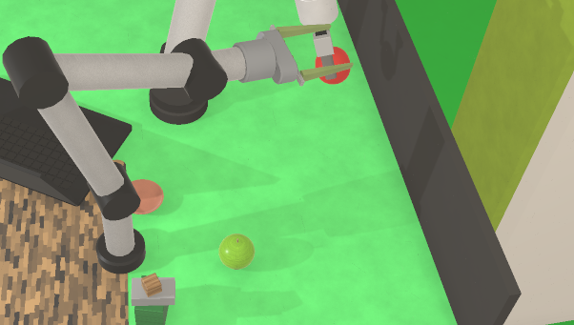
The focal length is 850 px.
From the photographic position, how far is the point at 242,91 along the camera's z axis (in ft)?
6.160

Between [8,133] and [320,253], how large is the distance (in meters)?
0.678

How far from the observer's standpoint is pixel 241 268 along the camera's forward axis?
5.129 feet

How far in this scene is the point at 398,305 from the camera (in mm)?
1565

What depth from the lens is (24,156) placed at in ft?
5.564

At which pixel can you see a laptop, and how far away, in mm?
[16, 142], 1717 mm

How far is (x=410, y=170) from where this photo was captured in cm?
170.8

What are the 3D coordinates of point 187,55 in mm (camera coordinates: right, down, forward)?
(-151, -162, 1294)

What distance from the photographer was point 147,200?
1.663 meters

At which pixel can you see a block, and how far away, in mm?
[156,298], 1434 mm

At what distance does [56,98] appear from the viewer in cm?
116.3

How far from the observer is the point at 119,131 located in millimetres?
1759

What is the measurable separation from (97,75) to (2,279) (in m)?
0.536

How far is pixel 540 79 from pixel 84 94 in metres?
1.037

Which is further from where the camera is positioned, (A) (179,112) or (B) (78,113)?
(A) (179,112)

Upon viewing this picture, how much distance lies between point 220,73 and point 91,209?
1.627ft

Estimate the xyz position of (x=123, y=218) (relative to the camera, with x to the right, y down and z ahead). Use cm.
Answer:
(-28.0, 9.6, 145.9)
